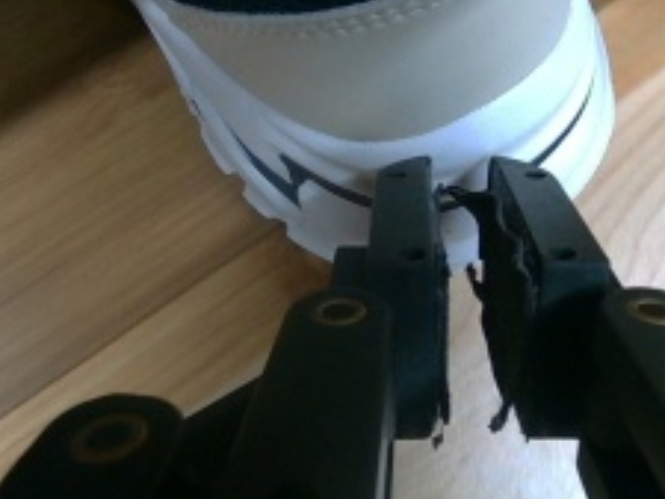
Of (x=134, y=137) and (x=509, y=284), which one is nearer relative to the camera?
(x=509, y=284)

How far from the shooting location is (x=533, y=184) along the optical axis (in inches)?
3.83

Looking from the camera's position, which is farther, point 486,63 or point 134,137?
point 134,137

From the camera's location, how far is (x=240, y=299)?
0.146 metres

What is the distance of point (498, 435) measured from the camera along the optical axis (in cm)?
13.9

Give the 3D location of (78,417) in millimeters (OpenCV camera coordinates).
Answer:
(-24, 16, 66)

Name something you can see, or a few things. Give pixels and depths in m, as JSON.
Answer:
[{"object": "white-and-navy sneaker", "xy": [382, 39], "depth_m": 0.095}]

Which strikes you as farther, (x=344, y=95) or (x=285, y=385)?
(x=344, y=95)

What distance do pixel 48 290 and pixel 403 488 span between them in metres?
0.088

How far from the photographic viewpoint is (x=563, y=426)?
8.7 centimetres

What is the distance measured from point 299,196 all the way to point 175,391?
0.050 metres

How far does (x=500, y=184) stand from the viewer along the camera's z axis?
0.102 metres

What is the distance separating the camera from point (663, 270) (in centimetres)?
14.3

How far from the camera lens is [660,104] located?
5.88 inches

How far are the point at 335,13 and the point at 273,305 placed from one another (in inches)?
2.89

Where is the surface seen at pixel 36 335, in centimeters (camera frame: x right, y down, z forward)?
(-6.3, 1.8, 14.7)

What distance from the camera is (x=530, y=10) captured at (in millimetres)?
99

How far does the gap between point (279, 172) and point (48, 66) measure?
66 mm
